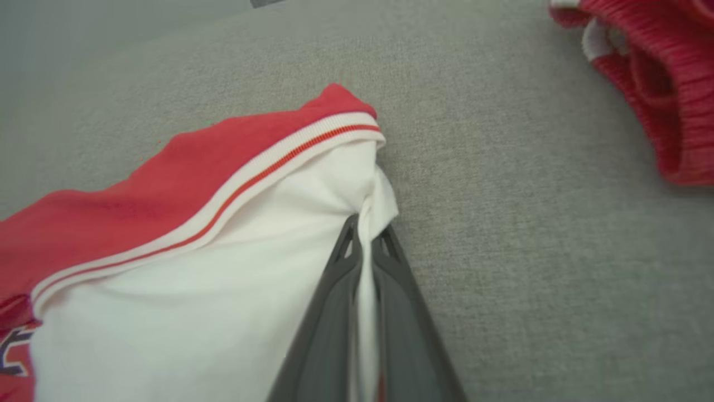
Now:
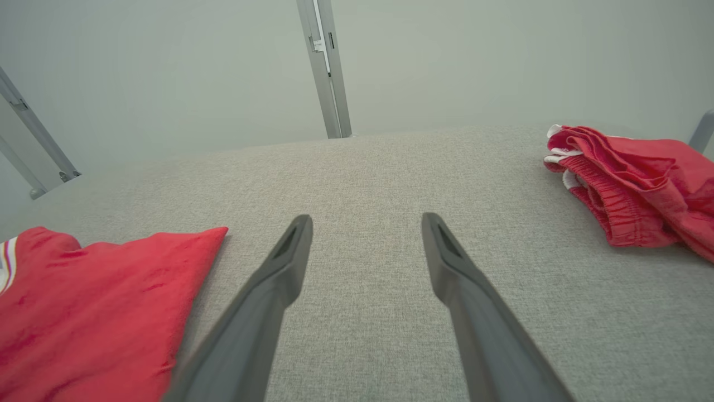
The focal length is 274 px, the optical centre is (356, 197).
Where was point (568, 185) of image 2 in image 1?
[590, 53]
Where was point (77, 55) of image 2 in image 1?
out of view
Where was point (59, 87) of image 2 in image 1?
out of view
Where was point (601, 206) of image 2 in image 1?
[659, 97]
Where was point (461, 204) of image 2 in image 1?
[391, 111]
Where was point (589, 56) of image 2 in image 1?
out of view
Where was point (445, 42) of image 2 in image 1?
out of view
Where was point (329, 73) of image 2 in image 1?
out of view
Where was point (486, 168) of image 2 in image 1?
[447, 34]
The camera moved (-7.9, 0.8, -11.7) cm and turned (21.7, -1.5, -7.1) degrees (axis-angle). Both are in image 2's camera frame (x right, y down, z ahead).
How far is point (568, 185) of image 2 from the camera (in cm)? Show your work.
Same point in image 1: (590, 53)
Lens distortion: too large to triangulate
Estimated depth ≈ 26.5 cm
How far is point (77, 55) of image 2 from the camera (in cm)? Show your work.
Same point in image 1: out of view, so can't triangulate
Estimated depth ≈ 73.9 cm
